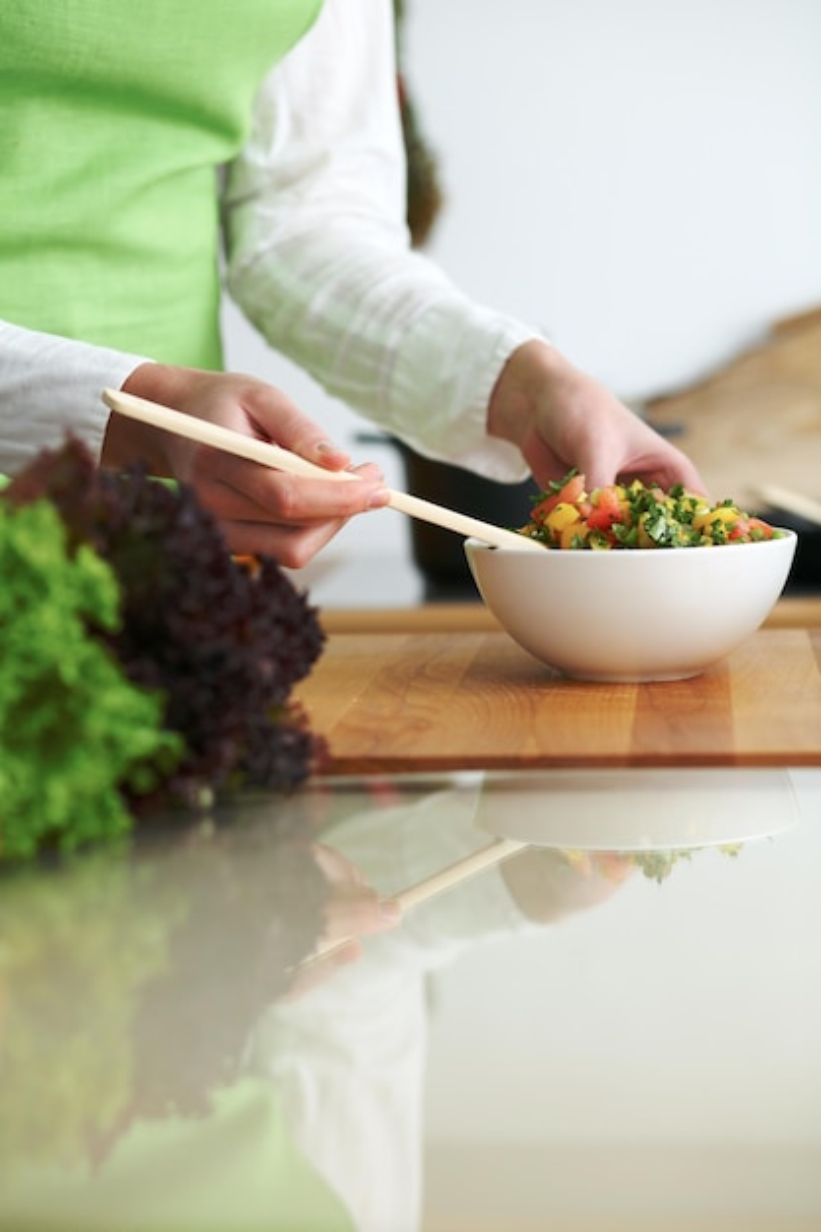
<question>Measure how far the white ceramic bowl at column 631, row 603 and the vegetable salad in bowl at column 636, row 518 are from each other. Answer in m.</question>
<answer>0.051</answer>
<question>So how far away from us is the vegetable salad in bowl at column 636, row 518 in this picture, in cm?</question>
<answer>132.0</answer>
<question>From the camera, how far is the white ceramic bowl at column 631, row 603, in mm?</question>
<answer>1292</answer>
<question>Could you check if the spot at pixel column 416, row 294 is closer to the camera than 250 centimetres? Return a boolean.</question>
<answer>true</answer>
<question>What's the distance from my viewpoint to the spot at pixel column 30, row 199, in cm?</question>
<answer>154.4</answer>
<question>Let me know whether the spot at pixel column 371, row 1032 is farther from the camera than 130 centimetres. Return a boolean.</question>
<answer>false</answer>
